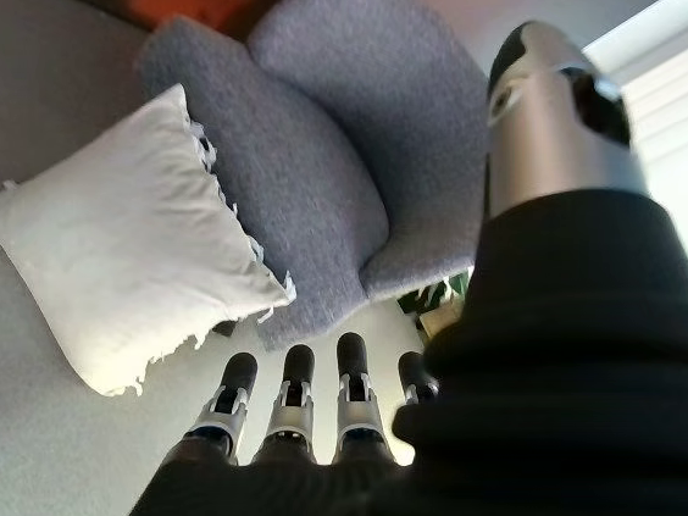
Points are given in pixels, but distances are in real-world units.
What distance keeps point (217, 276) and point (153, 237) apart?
0.334 feet

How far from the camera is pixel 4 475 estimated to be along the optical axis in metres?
0.466

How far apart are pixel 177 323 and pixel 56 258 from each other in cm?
19.5

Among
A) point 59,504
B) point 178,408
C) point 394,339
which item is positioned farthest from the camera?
point 394,339

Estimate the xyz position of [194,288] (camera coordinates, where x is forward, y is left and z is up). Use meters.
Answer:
(0.511, 0.208, -0.043)

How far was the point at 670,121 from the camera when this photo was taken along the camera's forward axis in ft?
4.824

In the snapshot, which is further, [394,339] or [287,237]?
[394,339]

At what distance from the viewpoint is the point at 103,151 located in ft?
1.743

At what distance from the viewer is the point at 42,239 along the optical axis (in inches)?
20.74

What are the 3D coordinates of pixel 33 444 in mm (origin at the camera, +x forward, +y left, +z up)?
(504, 439, -265)

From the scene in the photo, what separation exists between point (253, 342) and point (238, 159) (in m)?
0.464

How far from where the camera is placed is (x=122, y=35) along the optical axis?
3.311ft

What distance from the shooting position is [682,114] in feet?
4.761

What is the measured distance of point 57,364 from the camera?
1.853ft

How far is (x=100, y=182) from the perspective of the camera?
515 mm

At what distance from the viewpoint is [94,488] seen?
0.539 m

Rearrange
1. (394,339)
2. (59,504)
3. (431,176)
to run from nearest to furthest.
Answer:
1. (59,504)
2. (431,176)
3. (394,339)

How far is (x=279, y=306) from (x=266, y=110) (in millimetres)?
367

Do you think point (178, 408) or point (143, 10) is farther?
point (143, 10)

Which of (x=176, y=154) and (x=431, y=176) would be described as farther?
(x=431, y=176)

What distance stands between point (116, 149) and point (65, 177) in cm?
9.5

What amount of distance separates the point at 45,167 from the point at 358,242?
62.0cm

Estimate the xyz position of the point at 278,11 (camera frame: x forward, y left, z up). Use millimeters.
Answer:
(725, 126, 472)
